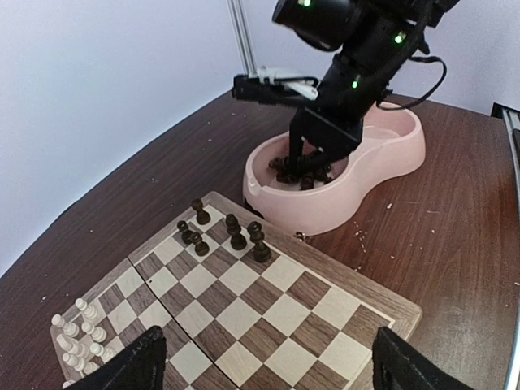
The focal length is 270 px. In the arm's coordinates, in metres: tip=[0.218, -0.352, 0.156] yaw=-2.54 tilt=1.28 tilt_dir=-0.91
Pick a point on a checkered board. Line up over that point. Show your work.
Checkered board: at (268, 313)
Going straight down, the gripper lands: below the picture
Gap right in the picture ≈ -0.022 m
Gap up in the picture ≈ 0.070 m
Picture right, in the arm's axes = (cos(yaw), sin(yaw)) = (cos(-2.54), sin(-2.54)) = (-0.824, -0.566)
Picture up, in the arm's axes = (-sin(yaw), cos(yaw)) = (0.566, -0.824)
Move = gap right × picture right + gap up × picture up = -0.022 × (-0.824, -0.566) + 0.070 × (0.566, -0.824) = (0.058, -0.045) m
Target = tip + move = (0.218, -0.352) + (0.058, -0.045) = (0.276, -0.397) m
Length of the move = √(0.058² + (-0.045)²) = 0.073 m
Lined up already (within 0.02 m)? 0.073 ≥ 0.02, so no
